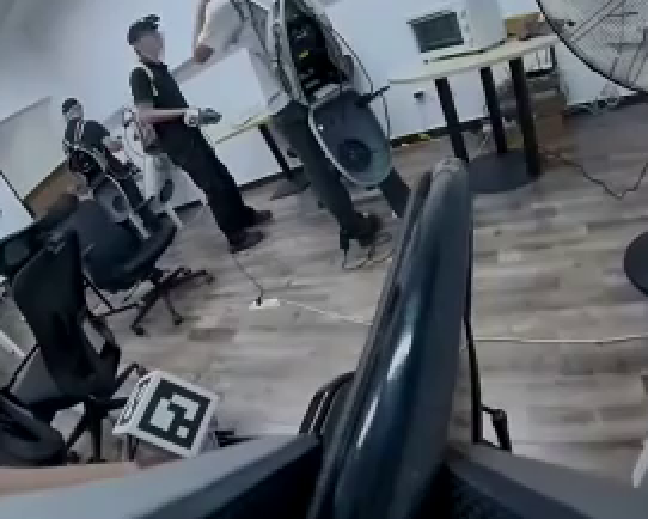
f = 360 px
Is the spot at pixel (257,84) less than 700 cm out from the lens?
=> Yes.
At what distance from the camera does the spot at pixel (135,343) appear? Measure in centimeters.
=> Roughly 236.8 cm.
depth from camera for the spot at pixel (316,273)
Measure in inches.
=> Roughly 80.3 in.
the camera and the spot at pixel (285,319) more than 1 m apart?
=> Yes.
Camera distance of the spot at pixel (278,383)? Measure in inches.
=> Roughly 58.3 in.
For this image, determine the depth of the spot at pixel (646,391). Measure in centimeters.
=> Roughly 74.0 cm.
